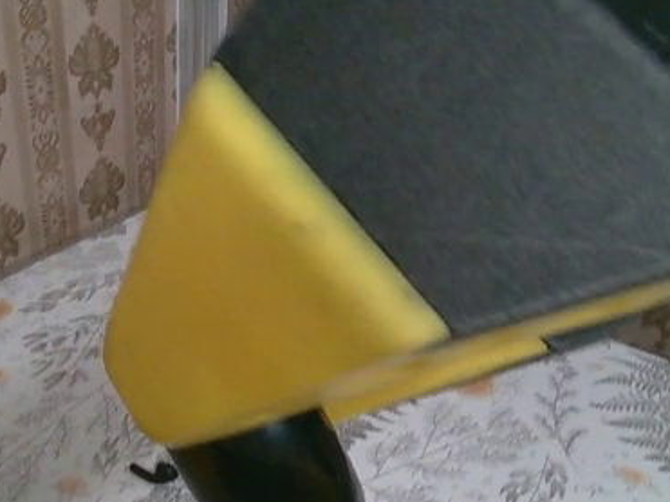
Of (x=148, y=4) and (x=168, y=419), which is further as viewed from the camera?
(x=148, y=4)

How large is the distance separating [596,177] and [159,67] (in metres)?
0.773

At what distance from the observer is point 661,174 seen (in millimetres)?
65

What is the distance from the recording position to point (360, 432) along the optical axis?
0.494m

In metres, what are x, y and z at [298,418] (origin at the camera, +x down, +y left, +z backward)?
(0.020, 0.004, -0.084)

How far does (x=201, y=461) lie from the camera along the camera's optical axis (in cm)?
8.4

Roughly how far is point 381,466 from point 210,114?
16.98 inches

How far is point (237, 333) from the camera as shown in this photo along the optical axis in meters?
0.071

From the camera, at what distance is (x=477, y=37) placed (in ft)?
0.224

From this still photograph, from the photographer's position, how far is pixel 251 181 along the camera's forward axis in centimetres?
6.7

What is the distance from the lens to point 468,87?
67mm

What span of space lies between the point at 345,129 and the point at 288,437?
3.8 cm

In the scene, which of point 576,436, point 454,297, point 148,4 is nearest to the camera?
point 454,297

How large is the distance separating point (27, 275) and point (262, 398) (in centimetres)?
61.7

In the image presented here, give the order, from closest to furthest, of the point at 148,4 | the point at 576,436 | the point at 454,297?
1. the point at 454,297
2. the point at 576,436
3. the point at 148,4

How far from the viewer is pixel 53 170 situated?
68.2 cm

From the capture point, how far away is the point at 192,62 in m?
0.804

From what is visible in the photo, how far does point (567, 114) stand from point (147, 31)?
29.44 inches

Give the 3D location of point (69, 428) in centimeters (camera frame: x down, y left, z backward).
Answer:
(12.2, 18.2, -45.9)

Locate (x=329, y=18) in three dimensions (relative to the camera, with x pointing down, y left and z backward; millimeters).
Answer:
(-22, 1, -70)

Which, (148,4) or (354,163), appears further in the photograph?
(148,4)

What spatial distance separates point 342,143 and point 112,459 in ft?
1.396
